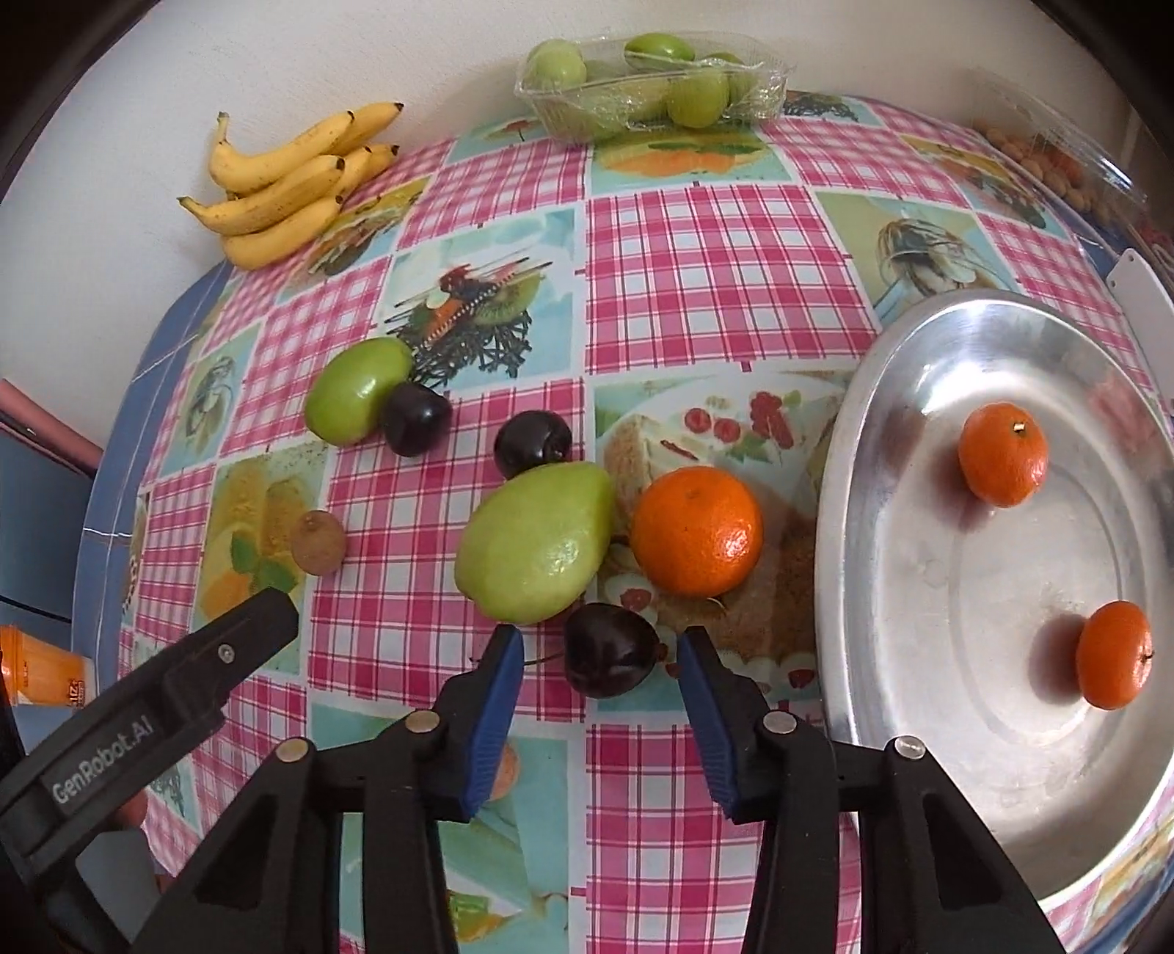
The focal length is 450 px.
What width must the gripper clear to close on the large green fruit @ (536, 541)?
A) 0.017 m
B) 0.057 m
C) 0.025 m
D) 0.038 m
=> D
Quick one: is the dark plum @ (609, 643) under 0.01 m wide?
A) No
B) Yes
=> A
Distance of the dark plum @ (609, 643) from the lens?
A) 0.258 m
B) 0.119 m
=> B
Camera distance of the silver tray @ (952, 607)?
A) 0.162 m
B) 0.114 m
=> B
